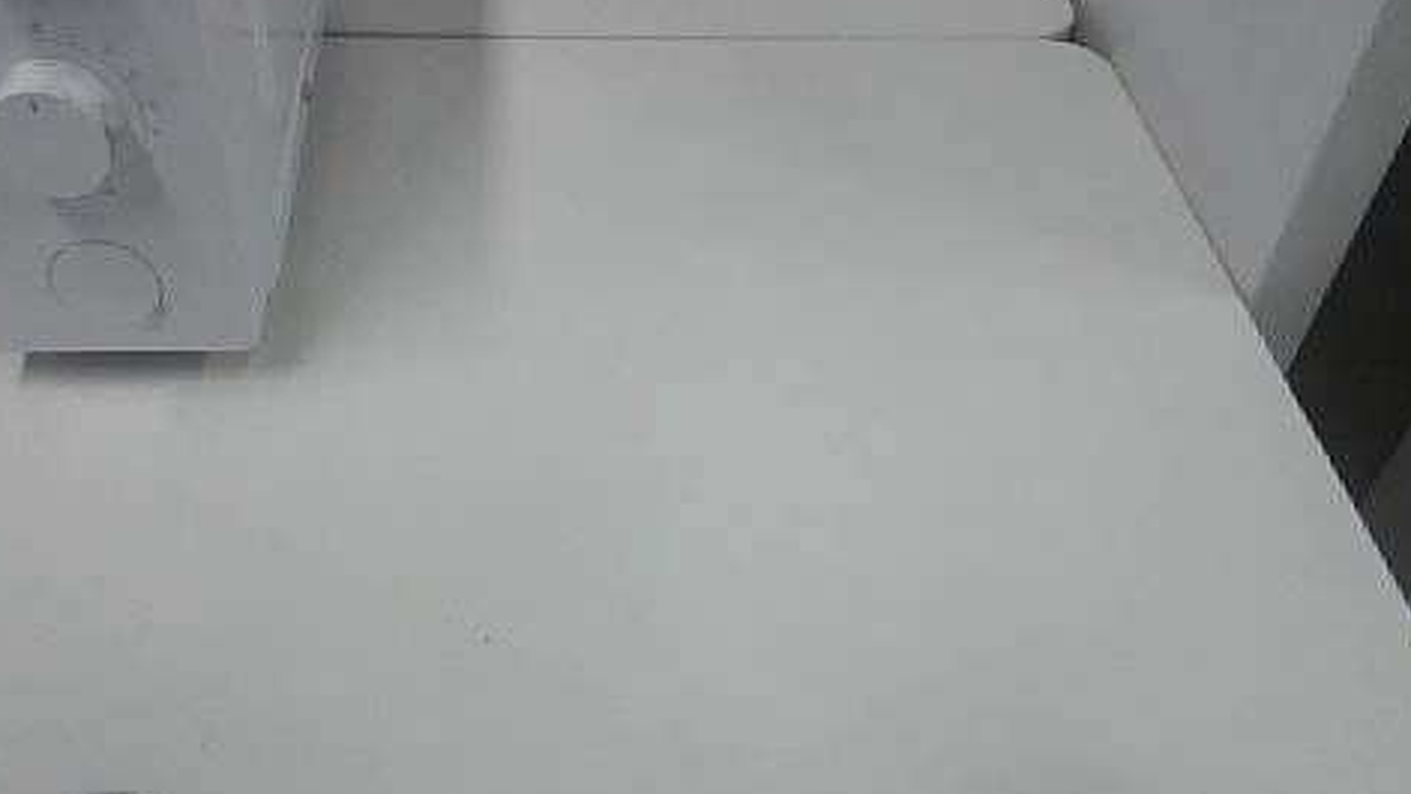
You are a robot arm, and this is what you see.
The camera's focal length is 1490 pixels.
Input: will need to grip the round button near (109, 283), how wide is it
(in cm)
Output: It measures about 3.4 centimetres.
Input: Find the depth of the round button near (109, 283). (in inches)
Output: Somewhere near 19.2 inches.
